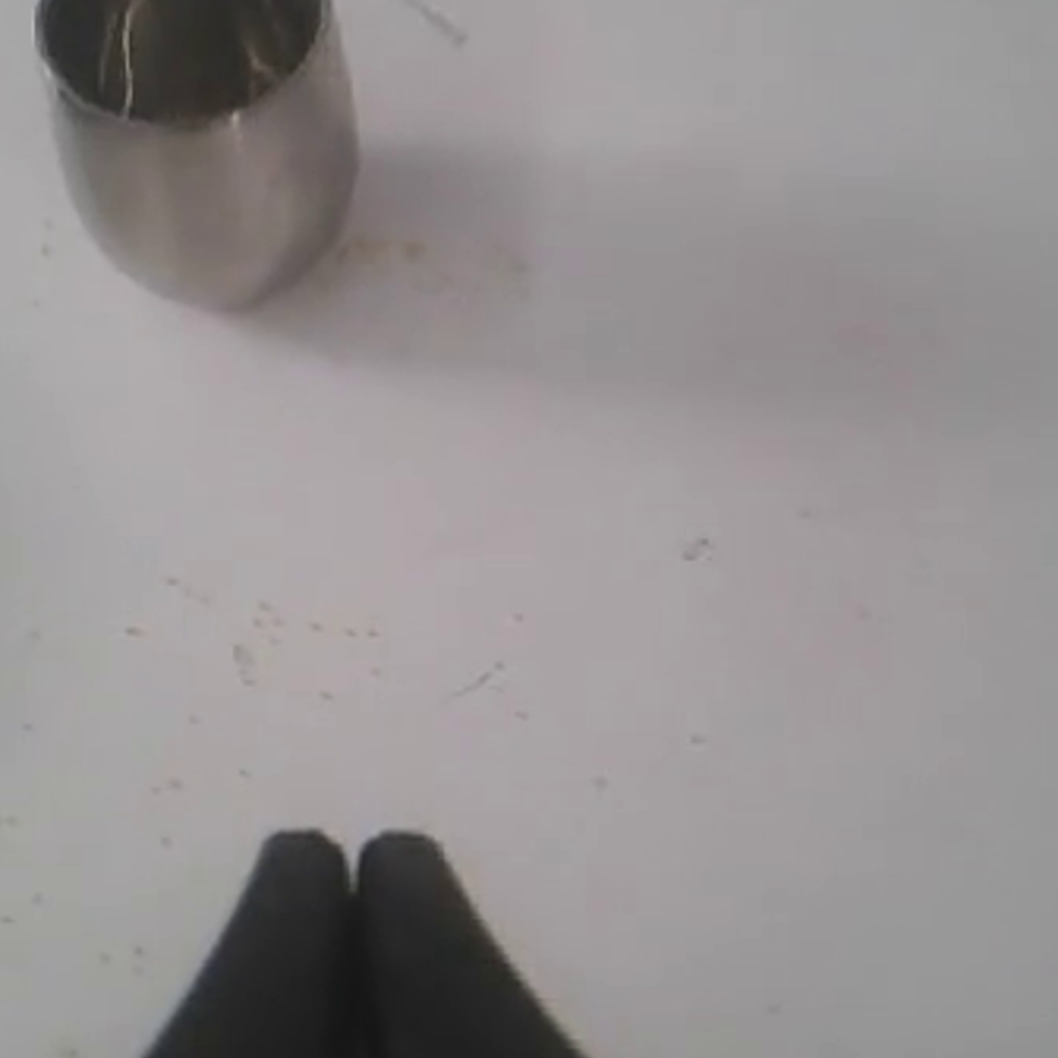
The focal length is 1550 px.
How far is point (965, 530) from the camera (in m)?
0.362
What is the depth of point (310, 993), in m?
0.098
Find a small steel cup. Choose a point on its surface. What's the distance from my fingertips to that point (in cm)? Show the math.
Where the fingertips would meet: pixel (351, 1033), depth ≈ 12.0 cm
Small steel cup: pixel (190, 45), depth ≈ 37.4 cm
Forward = object depth - fingertip depth = 37.4 - 12.0 = 25.4 cm
Right of the fingertips ≈ -3.5 cm
Down from the fingertips ≈ -16.6 cm
Straight-line distance = √(forward² + right² + down²) = √(25.4² + (-3.5)² + (-16.6)²) = 30.5 cm
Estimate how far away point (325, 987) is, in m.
0.099
